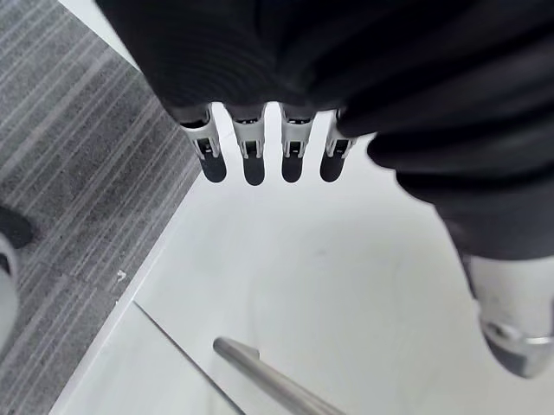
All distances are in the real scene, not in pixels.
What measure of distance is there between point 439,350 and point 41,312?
0.626m

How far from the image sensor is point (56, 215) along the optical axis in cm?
48.8

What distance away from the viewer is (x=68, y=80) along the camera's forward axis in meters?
0.505

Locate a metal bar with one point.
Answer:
[269, 385]

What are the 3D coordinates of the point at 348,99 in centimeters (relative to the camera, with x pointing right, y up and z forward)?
(1.6, 2.9, 6.7)

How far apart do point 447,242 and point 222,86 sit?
0.194 meters

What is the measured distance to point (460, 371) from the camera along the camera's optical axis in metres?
0.150

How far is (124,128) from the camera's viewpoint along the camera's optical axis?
56.0 cm

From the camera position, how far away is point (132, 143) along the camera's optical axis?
568 millimetres

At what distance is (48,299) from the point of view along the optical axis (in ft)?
1.549

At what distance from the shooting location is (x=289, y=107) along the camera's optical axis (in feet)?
0.303

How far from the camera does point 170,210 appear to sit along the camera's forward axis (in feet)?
1.996

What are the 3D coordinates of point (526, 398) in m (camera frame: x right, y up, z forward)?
(0.122, -0.095, 0.126)

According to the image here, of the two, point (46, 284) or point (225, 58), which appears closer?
point (225, 58)

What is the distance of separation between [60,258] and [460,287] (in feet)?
2.054

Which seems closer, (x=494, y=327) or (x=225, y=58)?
(x=225, y=58)

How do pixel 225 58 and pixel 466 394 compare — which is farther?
pixel 466 394

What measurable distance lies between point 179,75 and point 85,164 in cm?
58.3
